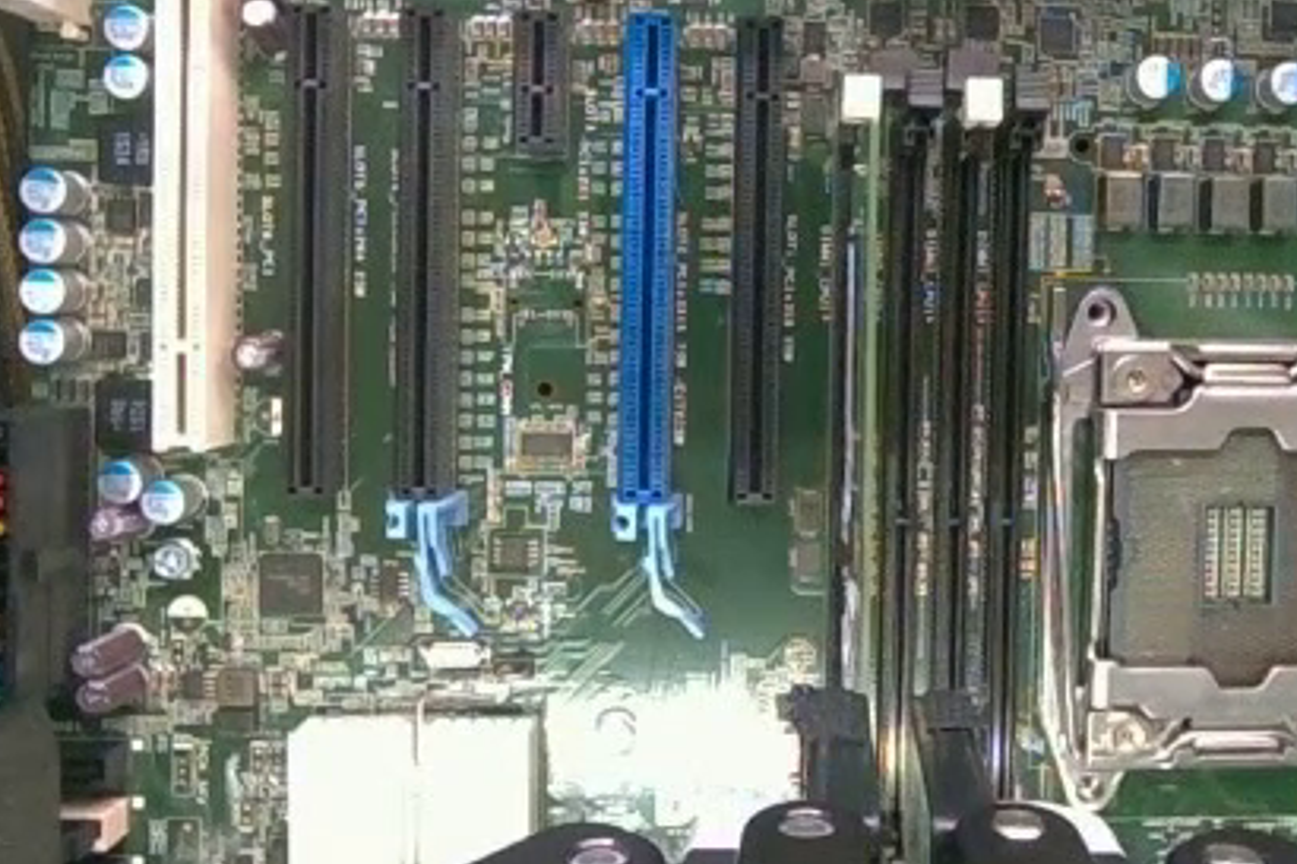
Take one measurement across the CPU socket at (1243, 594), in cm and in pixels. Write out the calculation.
Real size ~ 8.3 cm
Endpoints: (1243, 343), (1243, 764)
Size in the image = 764 - 343 = 421 px
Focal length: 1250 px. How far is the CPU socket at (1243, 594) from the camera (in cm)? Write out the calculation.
Distance from the camera = focal length * real size / size in the image = 1250 * 8.3 / 421 = 24.6 cm
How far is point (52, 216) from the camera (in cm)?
22.4
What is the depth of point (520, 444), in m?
0.237
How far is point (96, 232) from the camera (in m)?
0.230
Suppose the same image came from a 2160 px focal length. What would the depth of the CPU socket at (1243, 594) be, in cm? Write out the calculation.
Distance from the camera = focal length * real size / size in the image = 2160 * 8.3 / 421 = 42.6 cm
